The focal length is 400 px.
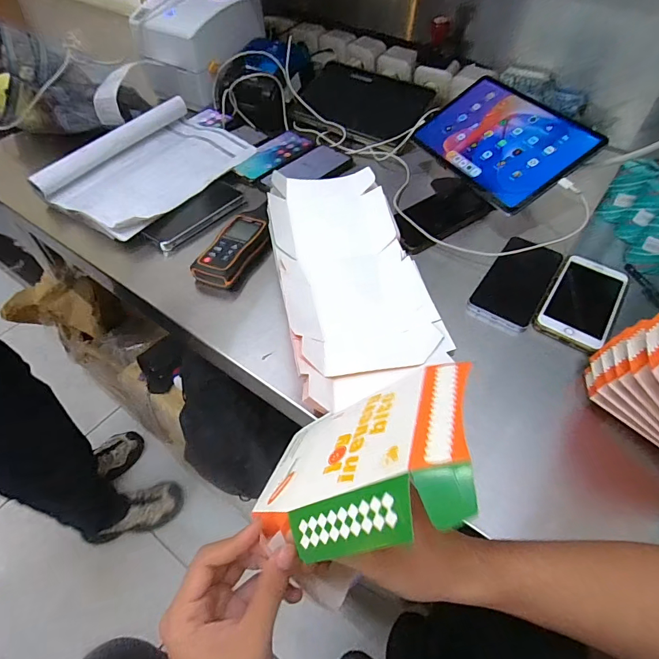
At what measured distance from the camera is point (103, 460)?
1.150 m

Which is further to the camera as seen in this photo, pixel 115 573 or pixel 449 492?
pixel 115 573

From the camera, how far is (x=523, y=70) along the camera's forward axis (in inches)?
29.80

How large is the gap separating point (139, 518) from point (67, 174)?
0.860m

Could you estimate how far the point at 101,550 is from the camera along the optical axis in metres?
1.020

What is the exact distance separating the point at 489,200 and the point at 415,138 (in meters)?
0.186

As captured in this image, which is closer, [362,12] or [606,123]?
[606,123]

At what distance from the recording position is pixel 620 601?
26.5 cm

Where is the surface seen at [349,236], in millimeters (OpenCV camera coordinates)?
(28, -130, 556)

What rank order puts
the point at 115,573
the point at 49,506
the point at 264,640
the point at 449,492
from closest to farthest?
1. the point at 449,492
2. the point at 264,640
3. the point at 49,506
4. the point at 115,573

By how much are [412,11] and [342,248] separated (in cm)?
83.1

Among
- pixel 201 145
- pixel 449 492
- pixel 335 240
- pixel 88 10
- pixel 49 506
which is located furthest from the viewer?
pixel 88 10

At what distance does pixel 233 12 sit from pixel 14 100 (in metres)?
0.430

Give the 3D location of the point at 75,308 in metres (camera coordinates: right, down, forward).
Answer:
(-0.566, -0.046, 0.893)

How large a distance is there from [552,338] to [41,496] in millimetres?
1036

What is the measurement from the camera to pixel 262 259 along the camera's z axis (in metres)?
0.552

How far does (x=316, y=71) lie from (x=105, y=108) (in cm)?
41.7

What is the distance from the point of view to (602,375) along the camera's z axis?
39.9 centimetres

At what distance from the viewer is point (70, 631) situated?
0.933 metres

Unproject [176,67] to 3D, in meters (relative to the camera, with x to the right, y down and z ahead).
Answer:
(-0.292, -0.500, 0.762)

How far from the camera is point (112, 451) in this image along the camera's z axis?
3.812 feet

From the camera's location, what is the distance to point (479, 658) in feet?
1.673

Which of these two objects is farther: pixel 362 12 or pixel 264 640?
pixel 362 12
